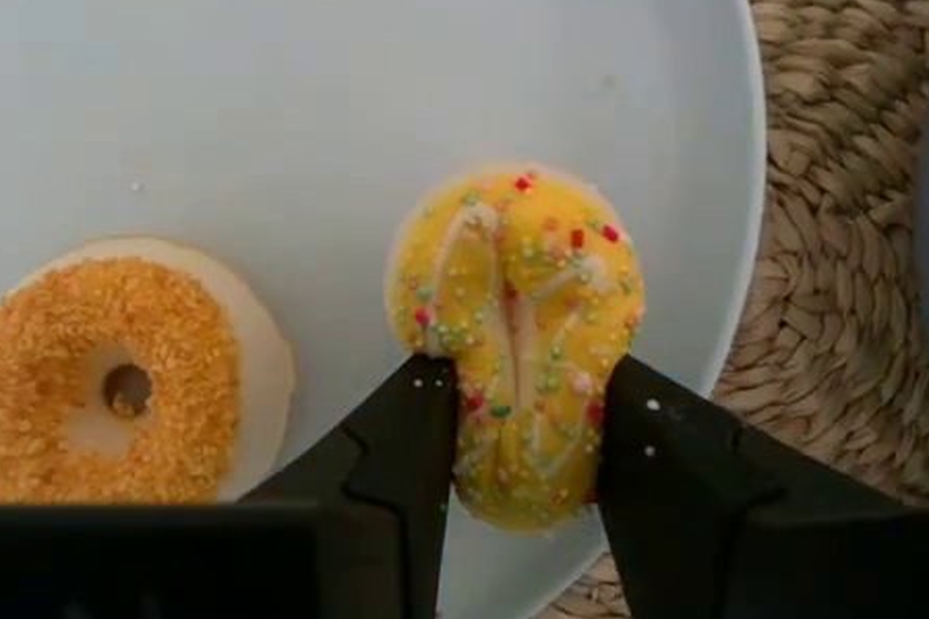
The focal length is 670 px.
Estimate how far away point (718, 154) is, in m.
0.11
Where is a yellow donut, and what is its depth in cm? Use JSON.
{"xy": [516, 276], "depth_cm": 8.8}
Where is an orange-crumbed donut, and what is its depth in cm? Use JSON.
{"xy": [102, 303], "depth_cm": 9.5}
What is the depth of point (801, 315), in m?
0.13
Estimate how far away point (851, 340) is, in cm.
12.7
